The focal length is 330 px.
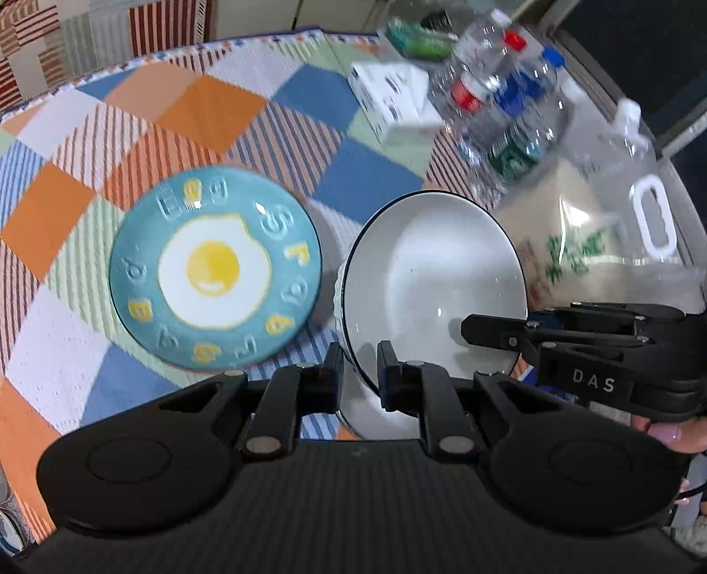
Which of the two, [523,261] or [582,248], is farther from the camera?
[523,261]

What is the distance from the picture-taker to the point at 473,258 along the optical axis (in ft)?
0.610

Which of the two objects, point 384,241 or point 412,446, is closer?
point 412,446

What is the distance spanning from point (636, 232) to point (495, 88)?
0.887 ft

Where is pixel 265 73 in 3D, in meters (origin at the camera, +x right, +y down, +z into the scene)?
(-0.142, -0.309, 0.426)

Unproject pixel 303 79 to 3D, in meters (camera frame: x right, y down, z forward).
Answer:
(-0.084, -0.302, 0.443)

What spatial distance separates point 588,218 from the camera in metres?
0.310

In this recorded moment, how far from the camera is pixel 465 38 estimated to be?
0.394 meters

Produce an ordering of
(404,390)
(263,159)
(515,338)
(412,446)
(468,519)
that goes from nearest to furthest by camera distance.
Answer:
(468,519) → (412,446) → (404,390) → (515,338) → (263,159)

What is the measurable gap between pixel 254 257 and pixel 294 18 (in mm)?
1242

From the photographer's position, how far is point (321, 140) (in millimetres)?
409

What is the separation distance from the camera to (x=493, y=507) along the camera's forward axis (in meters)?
0.043

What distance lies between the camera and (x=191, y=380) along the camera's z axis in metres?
0.268

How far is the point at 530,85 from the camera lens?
0.327 meters

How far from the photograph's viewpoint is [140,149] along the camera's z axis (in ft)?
1.061

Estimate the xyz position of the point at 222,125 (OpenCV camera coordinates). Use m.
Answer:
(-0.177, -0.194, 0.371)

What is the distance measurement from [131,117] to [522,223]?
1.774ft

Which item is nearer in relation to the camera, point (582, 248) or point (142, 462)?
point (142, 462)

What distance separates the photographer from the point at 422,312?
0.186 m

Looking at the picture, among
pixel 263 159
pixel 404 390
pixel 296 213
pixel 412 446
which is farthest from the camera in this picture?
pixel 263 159

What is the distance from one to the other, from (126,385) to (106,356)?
36 millimetres

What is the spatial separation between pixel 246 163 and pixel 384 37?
356mm

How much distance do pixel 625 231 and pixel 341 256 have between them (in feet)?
1.104
